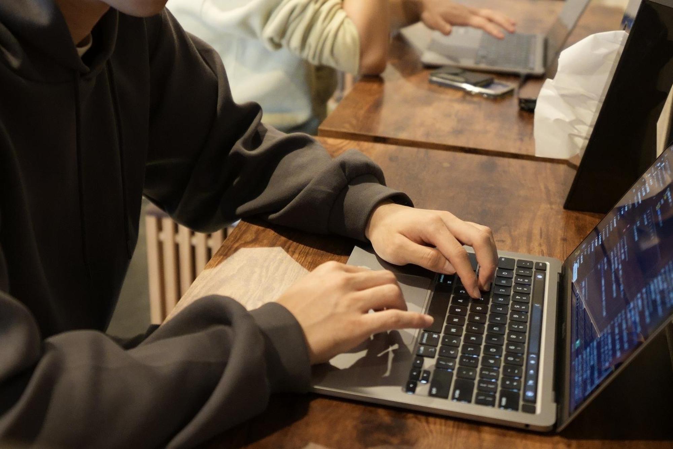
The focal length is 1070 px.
[request] Which of these two is the bigger thing: the white tissue, the smartphone at (477,90)?
[reply] the white tissue
[request] Measure the straight-line distance from the laptop keyboard at (484,339) to the smartphone at (477,90).
[reply] 0.94 metres
[request] Depth estimate for the white tissue, please.
[reply] 1.73 metres
[request] which of the laptop keyboard at (484,339) and the smartphone at (477,90) does the camera see from farther away
[reply] the smartphone
